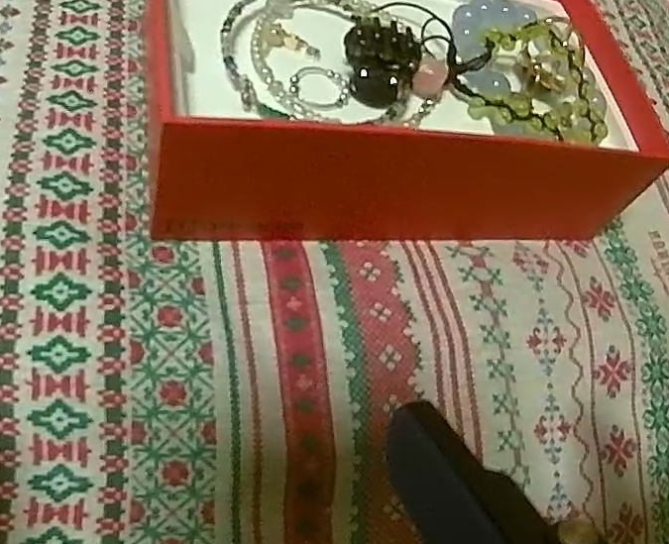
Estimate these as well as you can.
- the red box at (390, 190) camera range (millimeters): 175
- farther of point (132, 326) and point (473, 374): point (473, 374)
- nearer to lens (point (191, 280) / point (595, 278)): point (191, 280)
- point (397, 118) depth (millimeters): 184
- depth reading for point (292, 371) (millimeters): 173
